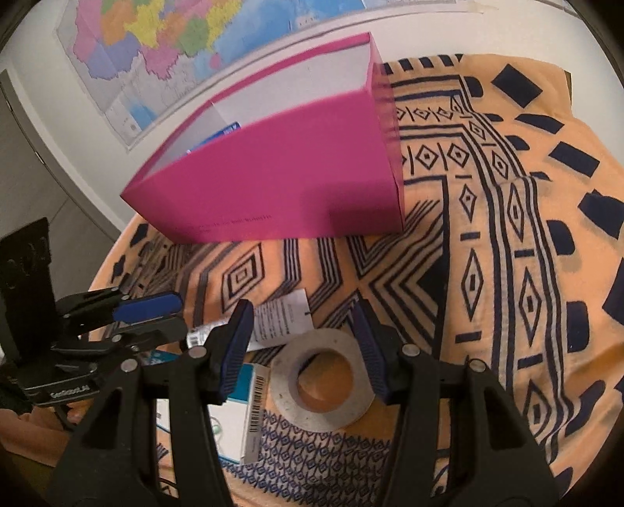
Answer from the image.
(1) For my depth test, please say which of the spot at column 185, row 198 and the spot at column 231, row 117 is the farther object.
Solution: The spot at column 231, row 117
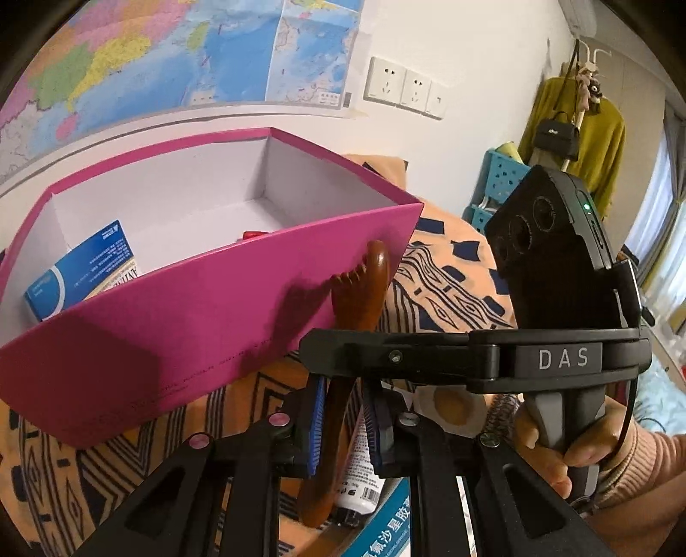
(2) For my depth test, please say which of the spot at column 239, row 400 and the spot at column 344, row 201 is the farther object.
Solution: The spot at column 344, row 201
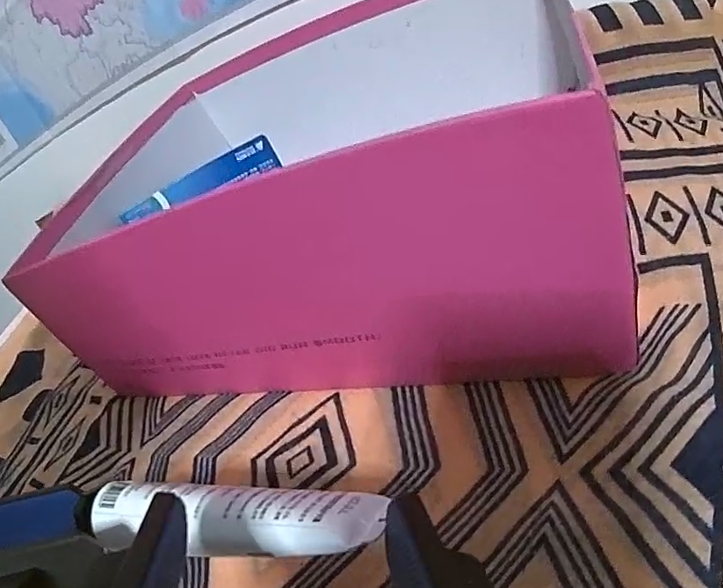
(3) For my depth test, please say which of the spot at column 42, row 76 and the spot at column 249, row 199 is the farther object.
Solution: The spot at column 42, row 76
